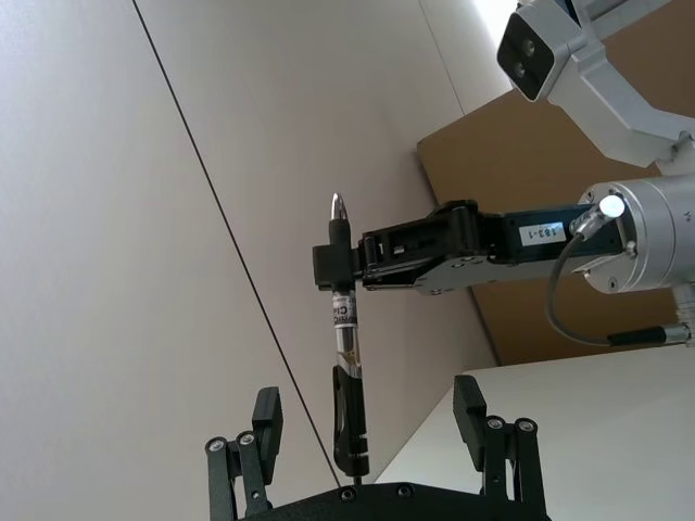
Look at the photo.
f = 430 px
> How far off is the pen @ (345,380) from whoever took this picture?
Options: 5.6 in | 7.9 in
7.9 in
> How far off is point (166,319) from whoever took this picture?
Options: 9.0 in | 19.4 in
19.4 in
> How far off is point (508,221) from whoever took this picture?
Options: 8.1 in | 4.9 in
8.1 in
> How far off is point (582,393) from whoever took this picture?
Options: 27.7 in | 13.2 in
27.7 in
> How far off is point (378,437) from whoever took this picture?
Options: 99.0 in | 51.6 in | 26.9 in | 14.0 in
26.9 in
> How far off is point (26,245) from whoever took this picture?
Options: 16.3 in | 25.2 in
16.3 in
